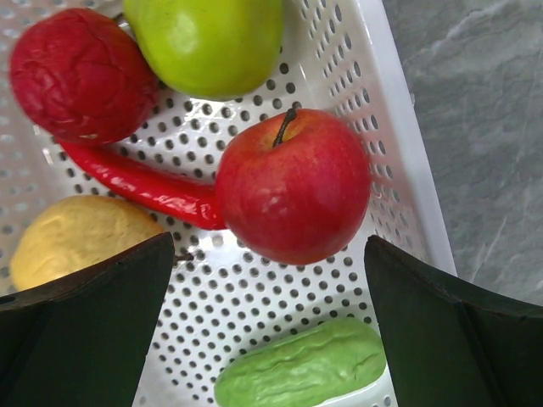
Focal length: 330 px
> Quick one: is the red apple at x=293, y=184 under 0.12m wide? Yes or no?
yes
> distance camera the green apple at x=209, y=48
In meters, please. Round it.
0.14m or so.
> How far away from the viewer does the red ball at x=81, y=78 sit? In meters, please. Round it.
0.15m from the camera.
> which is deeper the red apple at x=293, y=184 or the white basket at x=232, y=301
The white basket is the more distant one.
